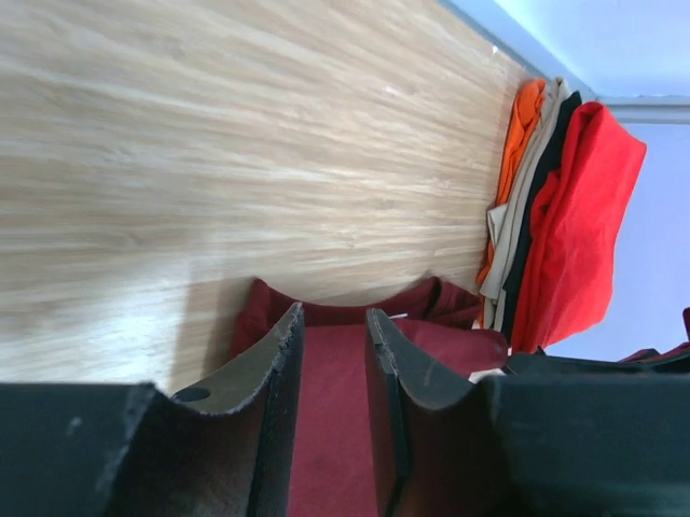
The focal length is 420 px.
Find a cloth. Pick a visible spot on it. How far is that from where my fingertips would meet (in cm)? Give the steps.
Where the fingertips would meet: at (336, 312), depth ≈ 14.9 cm
Cloth: at (578, 210), depth ≈ 34.8 cm
Forward = object depth − fingertip depth = 34.8 − 14.9 = 19.9 cm
Right of the fingertips ≈ 19.6 cm
Down from the fingertips ≈ -6.0 cm
Distance = √(forward² + right² + down²) = √(19.9² + 19.6² + (-6.0)²) = 28.6 cm
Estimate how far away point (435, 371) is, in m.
0.09
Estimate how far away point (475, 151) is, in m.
0.32
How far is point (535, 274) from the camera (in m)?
0.35
